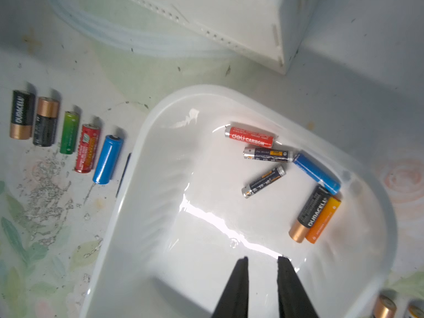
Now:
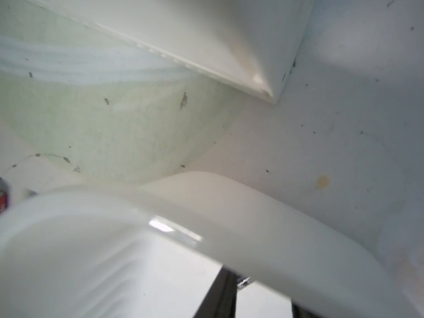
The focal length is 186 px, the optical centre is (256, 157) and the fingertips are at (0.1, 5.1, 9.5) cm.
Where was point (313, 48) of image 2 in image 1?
[308, 43]
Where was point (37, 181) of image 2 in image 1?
[123, 120]
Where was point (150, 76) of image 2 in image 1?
[209, 54]
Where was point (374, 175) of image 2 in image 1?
[341, 123]
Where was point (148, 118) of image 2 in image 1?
[204, 80]
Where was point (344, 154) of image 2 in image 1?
[324, 108]
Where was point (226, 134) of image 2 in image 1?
[253, 93]
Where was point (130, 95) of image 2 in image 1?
[194, 65]
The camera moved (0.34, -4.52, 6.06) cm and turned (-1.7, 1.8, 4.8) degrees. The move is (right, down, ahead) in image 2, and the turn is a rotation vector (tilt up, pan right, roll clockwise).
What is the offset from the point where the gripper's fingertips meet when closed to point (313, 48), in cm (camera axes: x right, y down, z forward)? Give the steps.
In image 1: (308, 43)
Lens distortion: small
Corrected for the turn = (308, 43) rotated by (1.7, -1.8, -4.8) degrees = (293, 32)
Parallax in x = 293 - 313 = -20 px
Pixels from centre = 293 - 256 = 37 px
Depth = (focal length * move right - pixels from centre * move ahead) / parallax = (186 * 0.34 - 37 * 6.06) / (-20) = (63.24 - 224.22) / (-20) = -160.98 / (-20) = 8.0 cm
Right of the camera ≈ 2.5 cm
Down from the camera ≈ -4.4 cm
Offset = (right, down, depth) - fingertips = (2.5, -4.4, 8.0) - (0.1, 5.1, 9.5) = (2.4, -9.5, -1.5) cm
Would closing now pinch that exact spot? no
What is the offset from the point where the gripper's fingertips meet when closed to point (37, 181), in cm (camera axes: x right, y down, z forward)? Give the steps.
In image 1: (123, 120)
Lens distortion: small
Corrected for the turn = (123, 120) rotated by (1.7, -1.8, -4.8) degrees = (110, 125)
Parallax in x = 110 - 37 = 73 px
Pixels from centre = 110 - 256 = -146 px
Depth = (focal length * move right - pixels from centre * move ahead) / parallax = (186 * 0.34 - (-146) * 6.06) / 73 = (63.24 - (-884.76)) / 73 = 948 / 73 = 13.0 cm
Right of the camera ≈ -15.4 cm
Down from the camera ≈ 1.5 cm
Offset = (right, down, depth) - fingertips = (-15.4, 1.5, 13.0) - (0.1, 5.1, 9.5) = (-15.5, -3.6, 3.5) cm
Would closing now pinch that exact spot? no
